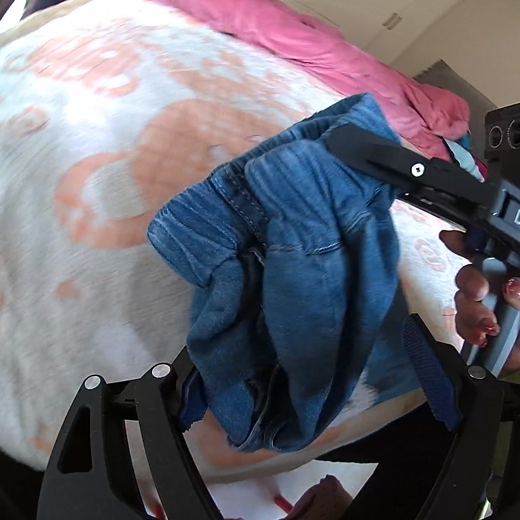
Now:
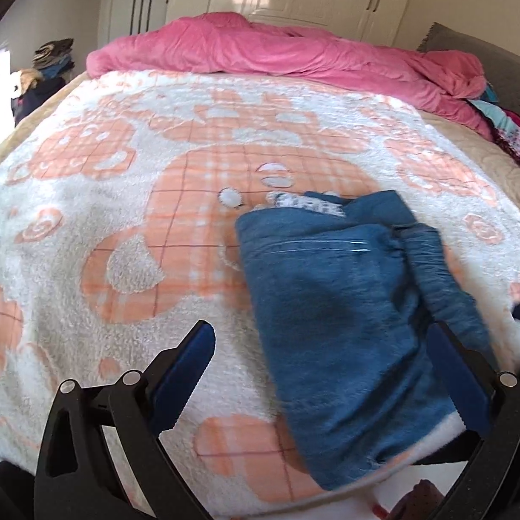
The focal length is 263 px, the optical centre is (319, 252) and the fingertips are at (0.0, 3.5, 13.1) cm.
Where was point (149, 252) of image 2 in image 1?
[134, 182]
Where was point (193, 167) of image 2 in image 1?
[190, 115]
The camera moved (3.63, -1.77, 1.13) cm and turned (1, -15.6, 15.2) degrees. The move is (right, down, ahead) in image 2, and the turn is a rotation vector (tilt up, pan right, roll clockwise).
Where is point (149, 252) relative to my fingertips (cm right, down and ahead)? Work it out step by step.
In image 1: (134, 182)
Lens distortion: too large to triangulate
Depth ≈ 18.3 cm
Right of the camera ≈ -13.9 cm
Down from the camera ≈ 0.0 cm
From the fingertips = (right, down, depth) - fingertips = (-13.9, 0.0, 18.3) - (0.0, 3.5, 13.1) = (-13.9, -3.5, 5.2) cm
Between the fingers? no
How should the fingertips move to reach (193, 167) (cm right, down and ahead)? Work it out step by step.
In image 1: (190, 115)
Lens distortion: too large to triangulate
Depth ≈ 26.9 cm
Right of the camera ≈ -14.6 cm
Down from the camera ≈ -9.9 cm
From the fingertips = (right, down, depth) - fingertips = (-14.6, -9.9, 26.9) - (0.0, 3.5, 13.1) = (-14.6, -13.4, 13.8) cm
Between the fingers? no
